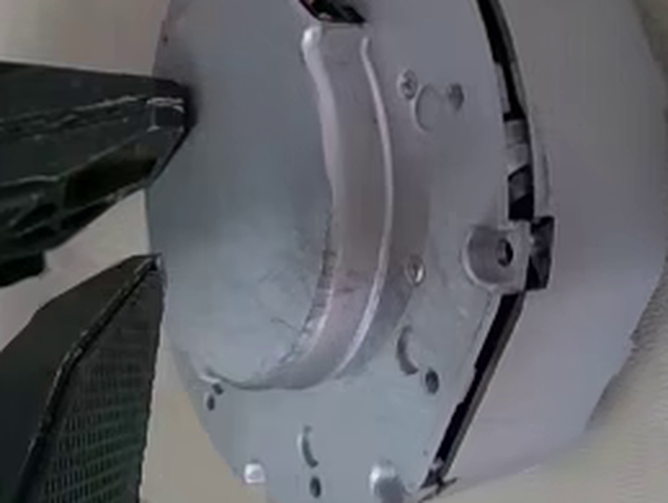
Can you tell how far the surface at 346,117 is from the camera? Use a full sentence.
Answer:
The depth of the surface at 346,117 is 11.5 centimeters.
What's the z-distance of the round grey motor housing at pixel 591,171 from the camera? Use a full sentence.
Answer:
The estimated depth of the round grey motor housing at pixel 591,171 from the camera is 10.9 centimeters.
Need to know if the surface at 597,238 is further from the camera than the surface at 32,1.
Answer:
No.
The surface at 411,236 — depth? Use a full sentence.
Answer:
The depth of the surface at 411,236 is 11.5 centimeters.
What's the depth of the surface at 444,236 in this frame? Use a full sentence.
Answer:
The depth of the surface at 444,236 is 11.0 centimeters.
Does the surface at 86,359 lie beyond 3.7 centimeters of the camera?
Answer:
Yes.
